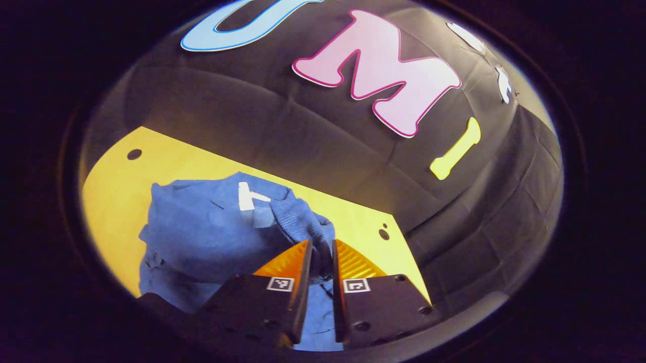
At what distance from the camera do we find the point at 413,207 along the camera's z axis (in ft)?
2.147

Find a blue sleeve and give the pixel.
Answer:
(303, 222)

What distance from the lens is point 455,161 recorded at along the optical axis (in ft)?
1.530

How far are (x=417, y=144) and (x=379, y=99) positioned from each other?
203 mm

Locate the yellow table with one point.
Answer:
(116, 186)

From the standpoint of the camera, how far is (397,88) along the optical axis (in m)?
0.285

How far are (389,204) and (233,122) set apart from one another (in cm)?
64.1

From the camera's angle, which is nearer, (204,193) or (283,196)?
(204,193)

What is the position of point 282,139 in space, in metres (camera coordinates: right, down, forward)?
(-0.104, -0.131, 0.393)

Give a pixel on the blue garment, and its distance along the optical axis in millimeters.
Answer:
(212, 232), 245 millimeters

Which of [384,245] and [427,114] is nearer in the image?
[427,114]

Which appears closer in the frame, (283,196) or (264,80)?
(264,80)

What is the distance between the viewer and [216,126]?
339 millimetres

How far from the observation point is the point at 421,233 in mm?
770

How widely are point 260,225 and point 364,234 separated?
325 millimetres

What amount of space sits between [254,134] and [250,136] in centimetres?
1.5

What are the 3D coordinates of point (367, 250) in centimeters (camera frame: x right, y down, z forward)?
(13.4, 22.4, 43.1)

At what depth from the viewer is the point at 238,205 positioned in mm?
330

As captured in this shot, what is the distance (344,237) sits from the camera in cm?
43.2

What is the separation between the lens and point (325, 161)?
454mm
